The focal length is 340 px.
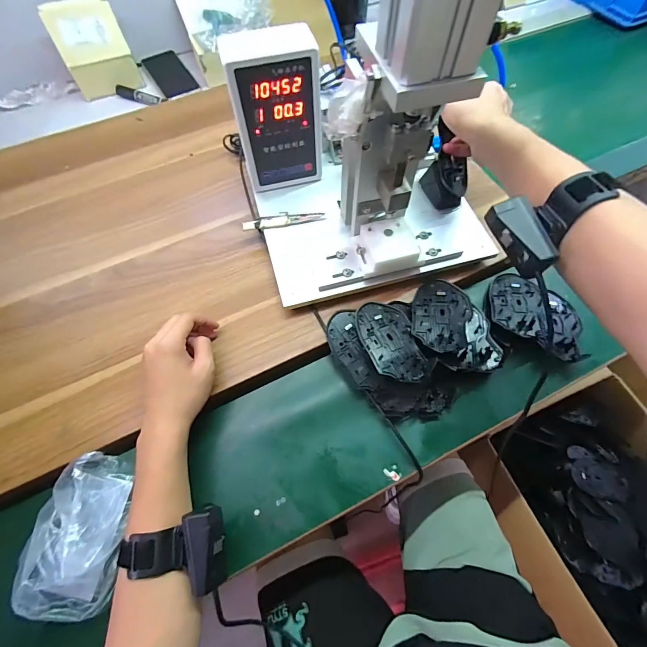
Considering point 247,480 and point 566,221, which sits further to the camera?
point 247,480

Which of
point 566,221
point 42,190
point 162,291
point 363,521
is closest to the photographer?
point 566,221

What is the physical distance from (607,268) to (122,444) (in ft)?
1.69

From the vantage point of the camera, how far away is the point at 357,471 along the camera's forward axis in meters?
0.41

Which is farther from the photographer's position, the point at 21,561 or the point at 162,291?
the point at 162,291

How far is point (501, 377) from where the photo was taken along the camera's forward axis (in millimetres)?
437

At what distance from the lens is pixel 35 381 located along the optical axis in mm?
417

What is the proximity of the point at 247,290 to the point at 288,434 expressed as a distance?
0.20m

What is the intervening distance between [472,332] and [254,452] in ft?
1.02

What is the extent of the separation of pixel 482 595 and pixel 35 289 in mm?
721

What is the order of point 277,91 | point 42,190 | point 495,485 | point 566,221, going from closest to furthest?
point 566,221
point 277,91
point 42,190
point 495,485

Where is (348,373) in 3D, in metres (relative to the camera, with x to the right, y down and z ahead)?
(0.031, 0.061, 0.425)

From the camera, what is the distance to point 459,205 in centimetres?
50.8

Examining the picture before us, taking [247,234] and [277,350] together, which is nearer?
[277,350]

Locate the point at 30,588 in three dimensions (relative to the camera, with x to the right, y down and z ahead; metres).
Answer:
(-0.267, 0.241, 0.313)

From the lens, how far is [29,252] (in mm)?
523

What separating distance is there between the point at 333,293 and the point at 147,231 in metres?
0.36

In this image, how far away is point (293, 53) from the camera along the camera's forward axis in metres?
0.39

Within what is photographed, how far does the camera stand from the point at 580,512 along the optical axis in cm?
69.0

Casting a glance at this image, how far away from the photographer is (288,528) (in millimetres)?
379

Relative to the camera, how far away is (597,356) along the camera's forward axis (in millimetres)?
441

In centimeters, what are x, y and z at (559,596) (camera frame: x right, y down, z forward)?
(43.1, 49.9, 62.9)

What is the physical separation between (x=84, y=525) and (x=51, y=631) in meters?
0.12
